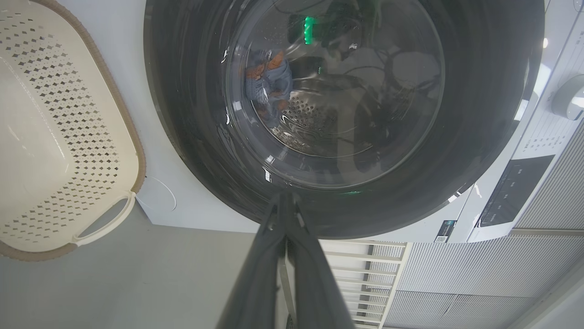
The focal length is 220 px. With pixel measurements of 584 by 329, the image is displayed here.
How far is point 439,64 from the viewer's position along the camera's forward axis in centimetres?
25.6

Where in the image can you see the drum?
(315, 114)

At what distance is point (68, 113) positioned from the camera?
325 mm

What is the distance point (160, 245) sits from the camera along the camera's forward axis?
22.17 inches

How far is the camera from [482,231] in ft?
1.297

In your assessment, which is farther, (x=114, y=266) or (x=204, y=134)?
(x=114, y=266)

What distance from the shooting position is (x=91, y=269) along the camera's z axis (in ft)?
1.282

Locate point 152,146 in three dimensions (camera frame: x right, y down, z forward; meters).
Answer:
(-0.241, -0.019, 0.378)

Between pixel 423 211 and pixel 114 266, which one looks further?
pixel 114 266

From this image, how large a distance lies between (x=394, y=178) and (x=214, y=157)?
10.50 inches

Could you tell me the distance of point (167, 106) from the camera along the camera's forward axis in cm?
29.0

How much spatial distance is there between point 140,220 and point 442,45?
639 mm

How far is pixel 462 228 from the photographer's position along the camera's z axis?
391 millimetres

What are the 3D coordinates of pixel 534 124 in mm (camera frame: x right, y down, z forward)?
(315, -44, 276)

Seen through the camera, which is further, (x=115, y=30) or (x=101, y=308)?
(x=101, y=308)

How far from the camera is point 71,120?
331mm

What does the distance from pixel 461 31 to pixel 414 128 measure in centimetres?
12.1

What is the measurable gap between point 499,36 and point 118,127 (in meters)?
0.503
